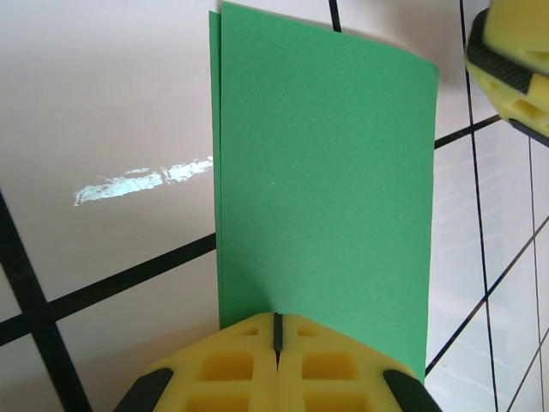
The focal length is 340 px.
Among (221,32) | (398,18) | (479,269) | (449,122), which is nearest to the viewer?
(221,32)

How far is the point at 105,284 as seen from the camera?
2.71 inches

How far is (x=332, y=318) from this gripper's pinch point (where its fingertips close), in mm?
25

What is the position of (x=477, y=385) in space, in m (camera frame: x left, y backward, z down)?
(-0.121, -0.199, 0.105)

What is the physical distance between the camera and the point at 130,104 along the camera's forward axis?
2.78 inches

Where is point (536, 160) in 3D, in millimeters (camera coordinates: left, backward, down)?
(-203, -258, -37)

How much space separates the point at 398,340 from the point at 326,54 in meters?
0.112

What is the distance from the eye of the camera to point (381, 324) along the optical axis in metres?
0.130

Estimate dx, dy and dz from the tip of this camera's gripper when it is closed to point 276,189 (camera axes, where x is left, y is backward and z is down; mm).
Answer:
(0, -1, -39)

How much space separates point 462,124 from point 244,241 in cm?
14.4

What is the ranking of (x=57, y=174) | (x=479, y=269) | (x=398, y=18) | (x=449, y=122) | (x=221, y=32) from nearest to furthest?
(x=57, y=174) < (x=221, y=32) < (x=398, y=18) < (x=449, y=122) < (x=479, y=269)

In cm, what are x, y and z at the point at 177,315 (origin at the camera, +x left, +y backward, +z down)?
(2.2, -7.9, 2.5)

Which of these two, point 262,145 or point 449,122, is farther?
point 449,122

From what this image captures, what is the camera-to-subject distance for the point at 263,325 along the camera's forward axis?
83 millimetres

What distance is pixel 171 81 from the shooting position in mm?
76

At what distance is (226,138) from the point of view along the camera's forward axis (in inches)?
3.33

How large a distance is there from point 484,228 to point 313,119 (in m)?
0.151

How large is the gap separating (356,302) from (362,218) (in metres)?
0.030

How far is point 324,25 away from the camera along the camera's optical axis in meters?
0.106

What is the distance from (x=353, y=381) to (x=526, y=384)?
292 mm

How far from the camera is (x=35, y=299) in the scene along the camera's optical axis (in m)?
0.061

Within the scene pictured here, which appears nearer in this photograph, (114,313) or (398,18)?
(114,313)

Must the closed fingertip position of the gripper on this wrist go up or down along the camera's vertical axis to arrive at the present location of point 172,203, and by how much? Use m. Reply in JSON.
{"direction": "up", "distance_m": 0.035}

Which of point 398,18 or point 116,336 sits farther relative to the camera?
point 398,18

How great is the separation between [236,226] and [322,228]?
32mm

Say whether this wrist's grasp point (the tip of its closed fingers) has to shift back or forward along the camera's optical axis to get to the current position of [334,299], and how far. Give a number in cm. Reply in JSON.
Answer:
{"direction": "forward", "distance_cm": 1.8}

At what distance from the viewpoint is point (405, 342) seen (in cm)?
14.1
